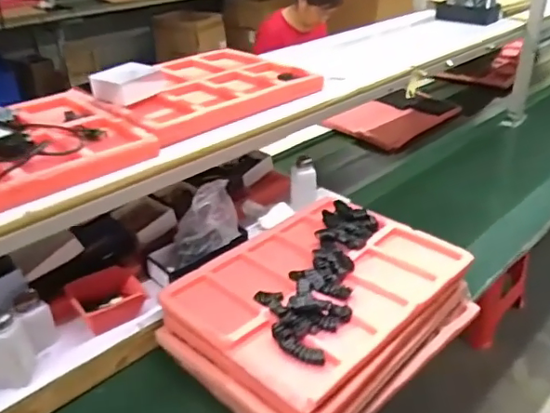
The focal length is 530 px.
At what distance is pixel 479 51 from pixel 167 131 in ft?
3.709

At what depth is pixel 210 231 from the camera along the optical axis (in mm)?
1086

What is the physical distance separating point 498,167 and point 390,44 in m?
0.566

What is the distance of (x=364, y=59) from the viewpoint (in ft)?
5.908

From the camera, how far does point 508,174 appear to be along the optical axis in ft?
6.048

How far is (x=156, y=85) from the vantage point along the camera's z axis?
1.113 m

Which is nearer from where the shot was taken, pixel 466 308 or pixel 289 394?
pixel 289 394

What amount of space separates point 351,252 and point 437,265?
0.170 m

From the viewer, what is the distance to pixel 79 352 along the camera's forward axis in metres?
0.945

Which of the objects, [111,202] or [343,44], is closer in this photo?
[111,202]

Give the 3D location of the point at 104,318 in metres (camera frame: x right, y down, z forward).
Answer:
(-0.304, 0.200, 0.956)

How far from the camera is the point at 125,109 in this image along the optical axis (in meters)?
1.021

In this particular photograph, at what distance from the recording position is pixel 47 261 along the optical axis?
96.7 cm

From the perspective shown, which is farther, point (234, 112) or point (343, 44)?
point (343, 44)

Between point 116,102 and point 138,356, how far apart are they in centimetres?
49.0

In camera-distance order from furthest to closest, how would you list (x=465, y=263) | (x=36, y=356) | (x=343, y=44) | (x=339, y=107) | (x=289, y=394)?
(x=343, y=44) > (x=339, y=107) > (x=465, y=263) > (x=36, y=356) > (x=289, y=394)

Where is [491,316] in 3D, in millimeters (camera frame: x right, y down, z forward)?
(793, 404, 1940)

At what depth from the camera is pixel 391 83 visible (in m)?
1.346

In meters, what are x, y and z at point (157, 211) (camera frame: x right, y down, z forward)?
(-0.257, 0.011, 1.169)

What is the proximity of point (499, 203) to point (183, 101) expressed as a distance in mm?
1261

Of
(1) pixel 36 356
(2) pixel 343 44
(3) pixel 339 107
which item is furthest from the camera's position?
(2) pixel 343 44

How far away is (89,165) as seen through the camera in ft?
2.799

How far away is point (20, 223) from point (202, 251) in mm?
388
